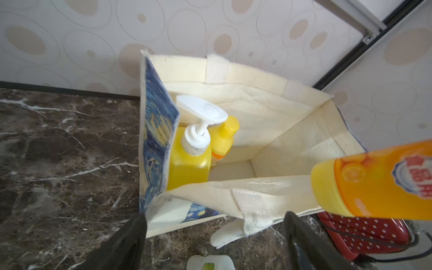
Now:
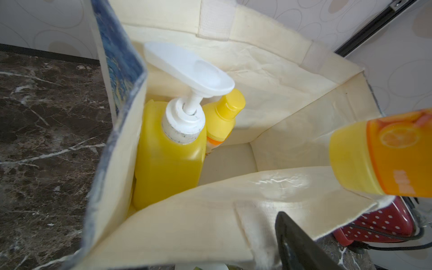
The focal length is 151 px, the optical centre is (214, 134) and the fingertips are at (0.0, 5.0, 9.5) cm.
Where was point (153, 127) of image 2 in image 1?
[176, 144]
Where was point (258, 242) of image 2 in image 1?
[247, 210]
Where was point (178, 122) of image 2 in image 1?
[192, 140]
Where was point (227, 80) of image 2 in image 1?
[223, 114]
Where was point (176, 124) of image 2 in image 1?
[191, 141]
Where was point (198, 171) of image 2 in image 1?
[206, 176]
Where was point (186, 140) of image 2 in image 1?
[198, 152]
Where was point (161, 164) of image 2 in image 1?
[181, 170]
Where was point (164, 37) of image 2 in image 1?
[183, 86]
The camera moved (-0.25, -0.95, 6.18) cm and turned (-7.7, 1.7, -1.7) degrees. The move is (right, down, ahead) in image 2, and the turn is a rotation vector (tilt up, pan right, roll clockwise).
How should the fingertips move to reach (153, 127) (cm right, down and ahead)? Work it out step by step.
In image 1: (176, 144)
Lens distortion: small
Corrected for the turn = (176, 144) rotated by (7.7, -1.7, 1.7) degrees = (171, 122)
Parallax in x = 171 − 153 = 18 px
Pixels from centre = 171 − 214 = -43 px
Depth = (focal length × move right − pixels from centre × move ahead) ÷ parallax = (151 × (-0.25) − (-43) × 6.18) ÷ 18 = (-37.75 − (-265.74)) ÷ 18 = 227.99 ÷ 18 = 12.7 cm
Right of the camera = (x − centre x) × depth ÷ focal length = (153 − 214) × 12.7 ÷ 151 = -5.1 cm
Down from the camera = (y − centre y) × depth ÷ focal length = (127 − 134) × 12.7 ÷ 151 = -0.6 cm
Offset = (right, down, depth) − fingertips = (-5.1, -0.6, 12.7) − (0.0, 5.0, 9.5) = (-5.1, -5.6, 3.2) cm
Between the fingers? no
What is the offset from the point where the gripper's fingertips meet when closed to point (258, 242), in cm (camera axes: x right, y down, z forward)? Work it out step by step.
In image 1: (247, 210)
Lens distortion: small
Corrected for the turn = (247, 210) rotated by (7.7, -1.7, 1.7) degrees = (239, 187)
Parallax in y = 187 − 242 = -55 px
Pixels from centre = 187 − 134 = 53 px
Depth = (focal length × move down − pixels from centre × move ahead) ÷ parallax = (151 × (-0.95) − 53 × 6.18) ÷ (-55) = (-143.45 − 327.54) ÷ (-55) = -470.99 ÷ (-55) = 8.6 cm
Right of the camera ≈ 2.5 cm
Down from the camera ≈ 5.7 cm
Offset = (right, down, depth) − fingertips = (2.5, 5.7, 8.6) − (0.0, 5.0, 9.5) = (2.5, 0.7, -0.9) cm
Between the fingers? maybe
